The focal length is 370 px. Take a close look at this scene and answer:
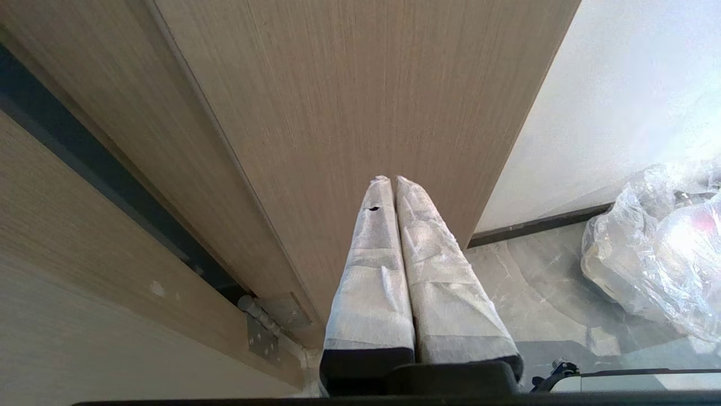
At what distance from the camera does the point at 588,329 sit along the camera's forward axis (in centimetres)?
71.5

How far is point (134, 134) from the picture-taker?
20.6 centimetres

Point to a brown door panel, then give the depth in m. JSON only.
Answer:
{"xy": [366, 85], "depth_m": 0.184}

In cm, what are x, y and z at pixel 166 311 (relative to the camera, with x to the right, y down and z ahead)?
(-14.1, 7.4, 26.7)

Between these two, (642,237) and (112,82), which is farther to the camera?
(642,237)

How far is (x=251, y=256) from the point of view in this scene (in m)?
0.357

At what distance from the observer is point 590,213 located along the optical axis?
0.836 meters

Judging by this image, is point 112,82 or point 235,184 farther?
point 235,184

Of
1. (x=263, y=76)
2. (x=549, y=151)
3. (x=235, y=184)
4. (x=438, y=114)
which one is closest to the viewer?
(x=263, y=76)

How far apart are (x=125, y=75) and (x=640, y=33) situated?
0.505 meters

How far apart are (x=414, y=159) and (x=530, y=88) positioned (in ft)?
0.256

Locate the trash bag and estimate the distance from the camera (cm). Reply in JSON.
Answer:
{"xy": [658, 265], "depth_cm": 57.9}

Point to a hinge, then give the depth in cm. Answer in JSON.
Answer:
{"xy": [265, 321], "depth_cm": 50.5}

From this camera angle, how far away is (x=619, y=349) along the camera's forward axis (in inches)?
27.33

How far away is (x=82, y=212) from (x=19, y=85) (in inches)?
2.60

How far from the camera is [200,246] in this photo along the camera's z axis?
32.1 centimetres

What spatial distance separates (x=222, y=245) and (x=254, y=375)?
0.715 ft

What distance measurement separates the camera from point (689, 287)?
552mm

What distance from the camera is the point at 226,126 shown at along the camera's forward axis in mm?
190

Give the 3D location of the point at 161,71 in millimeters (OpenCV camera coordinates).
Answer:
(-96, -66, 176)
